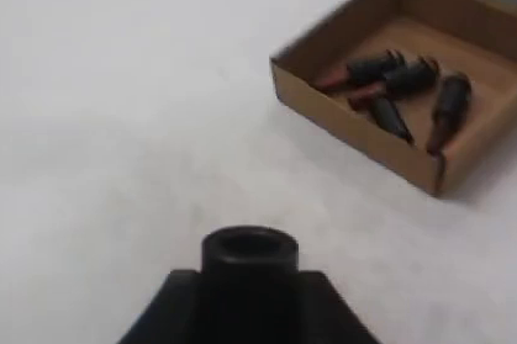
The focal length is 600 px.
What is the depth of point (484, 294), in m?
0.34
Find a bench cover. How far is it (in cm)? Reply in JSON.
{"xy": [41, 152], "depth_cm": 46.4}
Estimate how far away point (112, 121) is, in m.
0.48
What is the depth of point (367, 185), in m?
0.41
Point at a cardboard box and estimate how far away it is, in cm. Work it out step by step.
Location: (354, 130)
Edges: (334, 11), (515, 122)
Span in pixels = sqrt((515 - 334)^2 + (122 - 11)^2) = 212 px
Actual span ≈ 15.9 cm
Distance from the camera = focal length * actual span / span in pixels = 600 * 15.9 / 212 = 45.0 cm
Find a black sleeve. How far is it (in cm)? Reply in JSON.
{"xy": [247, 342], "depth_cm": 10.5}
